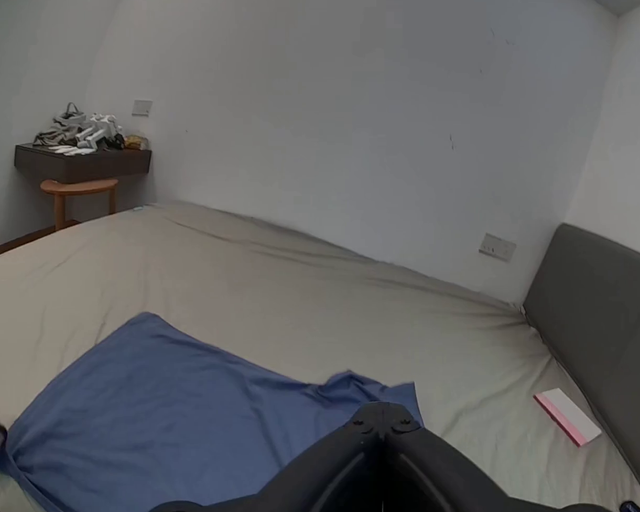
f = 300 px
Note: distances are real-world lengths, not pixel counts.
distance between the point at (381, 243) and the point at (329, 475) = 1.37 meters
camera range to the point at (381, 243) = 1.40 meters
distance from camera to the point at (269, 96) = 1.35 meters
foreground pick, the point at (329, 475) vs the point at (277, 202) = the point at (329, 475)
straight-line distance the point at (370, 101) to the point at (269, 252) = 0.80 meters
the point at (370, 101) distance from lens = 1.24 meters
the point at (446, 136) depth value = 1.19 meters
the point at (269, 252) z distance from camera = 1.19 meters
